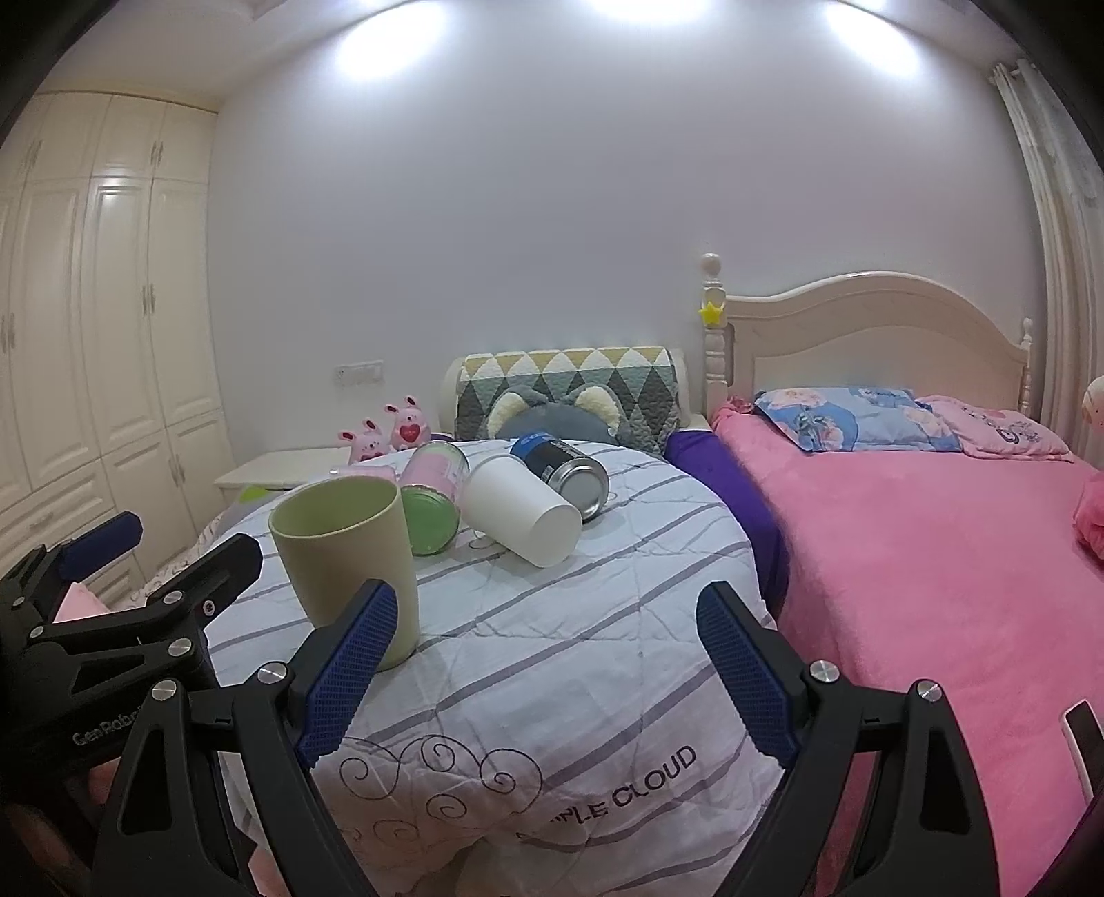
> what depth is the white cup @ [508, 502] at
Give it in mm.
Approximately 317mm
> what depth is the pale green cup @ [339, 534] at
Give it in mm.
Approximately 180mm
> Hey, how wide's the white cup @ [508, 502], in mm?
Approximately 57mm
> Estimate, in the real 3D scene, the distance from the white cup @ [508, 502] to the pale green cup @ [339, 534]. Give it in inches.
Approximately 6.0in
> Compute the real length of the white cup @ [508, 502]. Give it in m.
Approximately 0.101m
